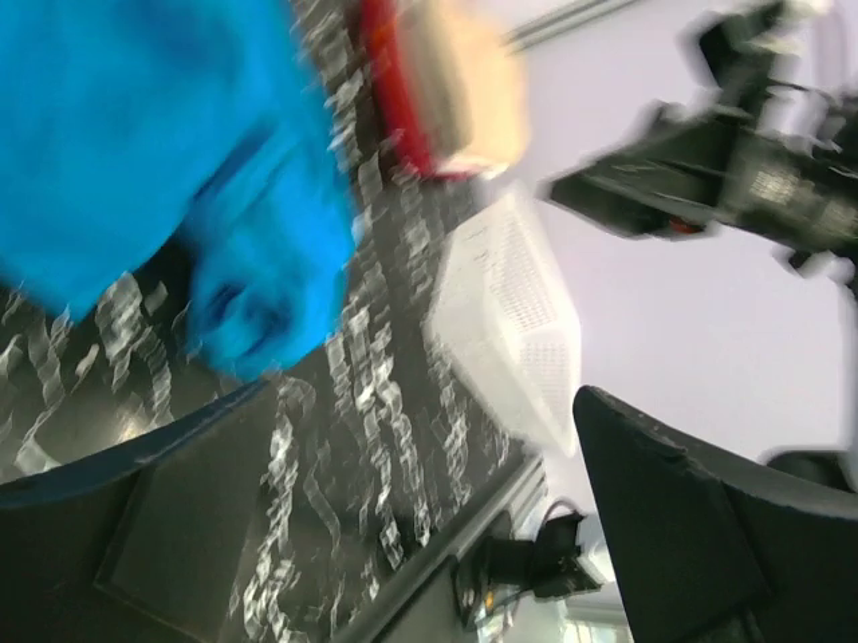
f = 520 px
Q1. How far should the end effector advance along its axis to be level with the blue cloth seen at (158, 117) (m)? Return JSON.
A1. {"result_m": 0.204}

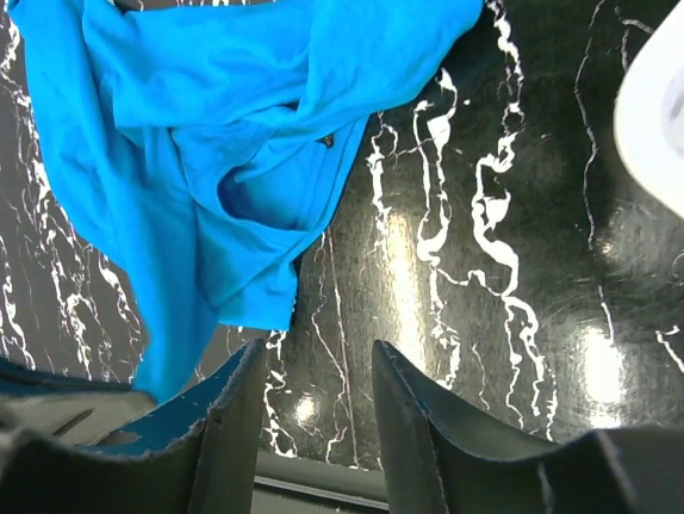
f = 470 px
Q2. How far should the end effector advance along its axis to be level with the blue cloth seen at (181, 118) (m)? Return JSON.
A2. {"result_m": 0.254}

